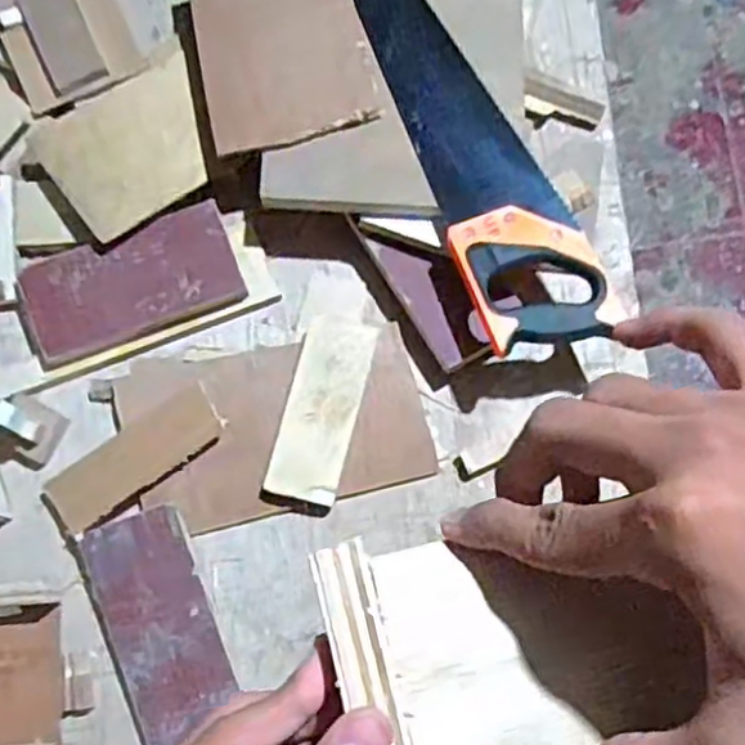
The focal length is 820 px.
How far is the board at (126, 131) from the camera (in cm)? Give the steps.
Endpoints: (24, 162), (186, 69)
Actual span ~ 17.7 cm
Span in the image = sqrt((186 - 24)**2 + (162 - 69)**2) = 187 px
Depth = focal length * actual span / span in the image = 820 * 17.7 / 187 = 77.6 cm
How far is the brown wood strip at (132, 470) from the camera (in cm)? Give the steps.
Endpoints: (54, 518), (213, 405)
Actual span ~ 17.5 cm
Span in the image = sqrt((213 - 54)**2 + (518 - 405)**2) = 195 px
Depth = focal length * actual span / span in the image = 820 * 17.5 / 195 = 73.6 cm
